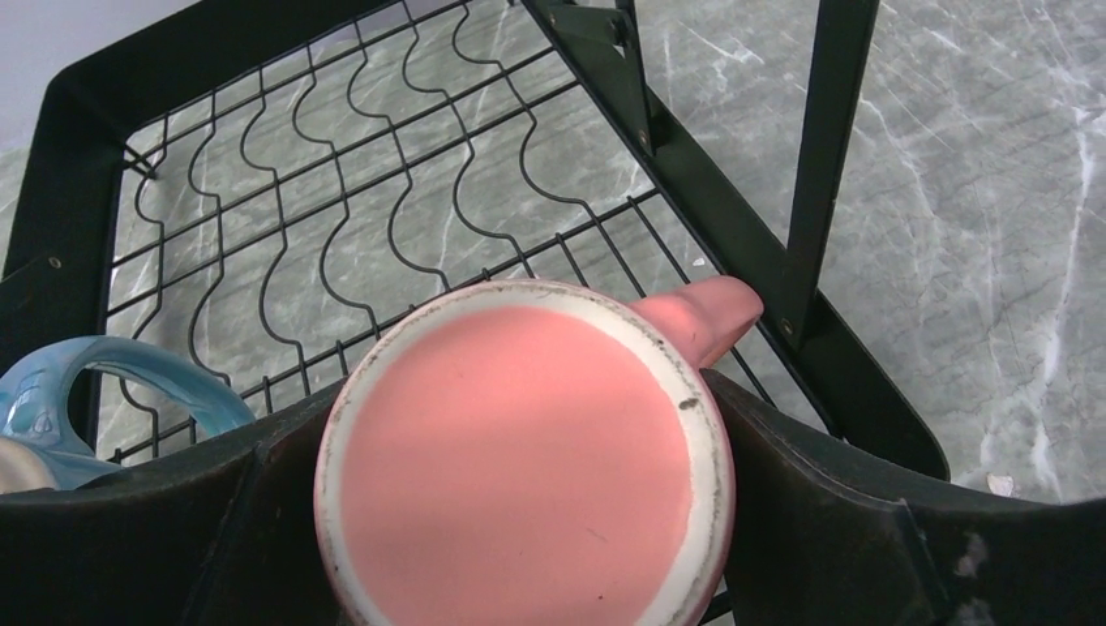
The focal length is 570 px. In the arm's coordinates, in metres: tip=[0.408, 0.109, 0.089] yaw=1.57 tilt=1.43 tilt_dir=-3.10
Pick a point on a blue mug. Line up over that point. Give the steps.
Blue mug: pixel (29, 472)
Going straight down, the gripper lands at: (603, 469)
Offset right in the picture: about -0.080 m
Offset up in the picture: about -0.034 m
Picture right, in the arm's axes = (cos(yaw), sin(yaw)) = (cos(1.57), sin(1.57)) = (0.001, 1.000)
Picture up, in the arm's axes = (-sin(yaw), cos(yaw)) = (-1.000, 0.001)
Move = offset right * picture right + offset up * picture up = -0.080 * (0.001, 1.000) + (-0.034) * (-1.000, 0.001) = (0.034, -0.080) m
New position = tip + move = (0.408, 0.109) + (0.034, -0.080) = (0.442, 0.029) m
Distance to move = sqrt(0.034^2 + (-0.080)^2) = 0.087 m
Lined up already (within 0.02 m)? 0.087 >= 0.02, so no
